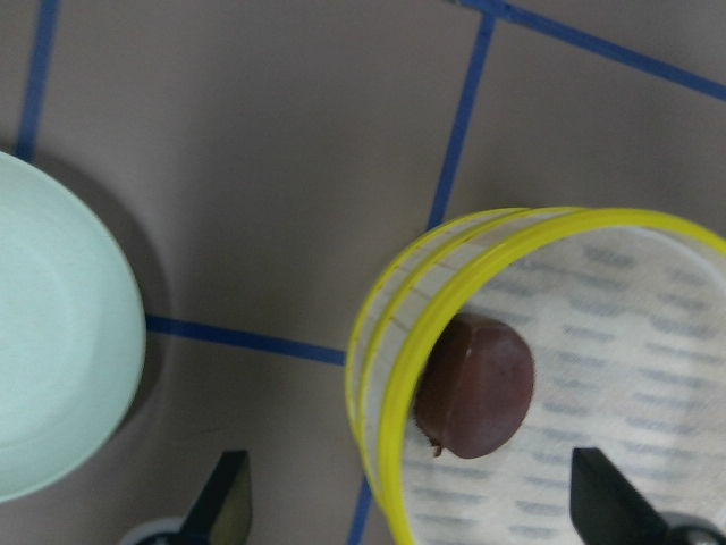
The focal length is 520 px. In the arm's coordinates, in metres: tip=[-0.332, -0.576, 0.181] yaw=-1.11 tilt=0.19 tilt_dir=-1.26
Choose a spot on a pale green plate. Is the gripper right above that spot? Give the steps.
Pale green plate: pixel (72, 312)
Going straight down, the gripper lands at: (332, 326)
Gap right in the image: about -0.153 m
Gap up in the image: about 0.017 m
Image right, in the arm's axes = (cos(yaw), sin(yaw)) = (cos(-1.11), sin(-1.11)) = (0.445, -0.896)
Image up, in the arm's axes = (-sin(yaw), cos(yaw)) = (0.896, 0.445)
Move = gap right * image right + gap up * image up = -0.153 * (0.445, -0.896) + 0.017 * (0.896, 0.445) = (-0.053, 0.145) m
Target = tip + move = (-0.332, -0.576) + (-0.053, 0.145) = (-0.385, -0.431) m
Distance to move = sqrt((-0.053)^2 + 0.145^2) = 0.154 m
Lined up (within 0.02 m)? 0.154 >= 0.02, so no
